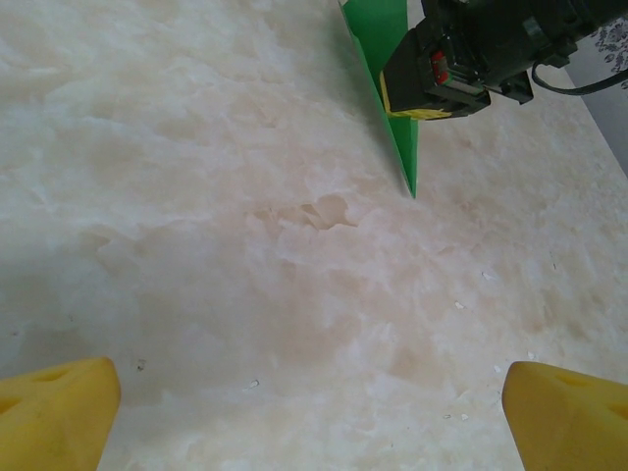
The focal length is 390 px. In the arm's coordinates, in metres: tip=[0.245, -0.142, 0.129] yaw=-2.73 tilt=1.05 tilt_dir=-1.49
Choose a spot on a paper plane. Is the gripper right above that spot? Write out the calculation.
Paper plane: pixel (400, 147)
Where the gripper would land: (190, 413)
Offset right in the image ~ 0.138 m
Offset up in the image ~ 0.208 m
Image right, in the arm's axes = (cos(yaw), sin(yaw)) = (cos(-2.73), sin(-2.73)) = (-0.916, -0.400)
Image up, in the arm's axes = (-sin(yaw), cos(yaw)) = (0.400, -0.916)
Move = offset right * image right + offset up * image up = 0.138 * (-0.916, -0.400) + 0.208 * (0.400, -0.916) = (-0.043, -0.246) m
Goal = tip + move = (0.245, -0.142) + (-0.043, -0.246) = (0.202, -0.388) m
Length of the move = sqrt((-0.043)**2 + (-0.246)**2) = 0.250 m
Lined up (within 0.02 m)? 0.250 >= 0.02, so no
